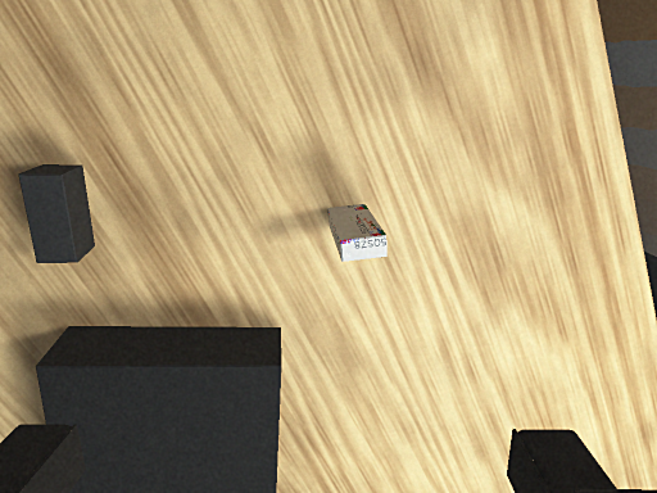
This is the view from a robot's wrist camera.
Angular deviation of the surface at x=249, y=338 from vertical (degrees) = 0
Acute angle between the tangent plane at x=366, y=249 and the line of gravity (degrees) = 90
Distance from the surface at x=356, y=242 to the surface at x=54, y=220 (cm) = 18
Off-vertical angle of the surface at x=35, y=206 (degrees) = 90
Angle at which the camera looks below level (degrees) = 68
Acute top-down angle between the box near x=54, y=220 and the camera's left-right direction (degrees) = 88
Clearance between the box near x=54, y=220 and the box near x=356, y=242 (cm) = 16
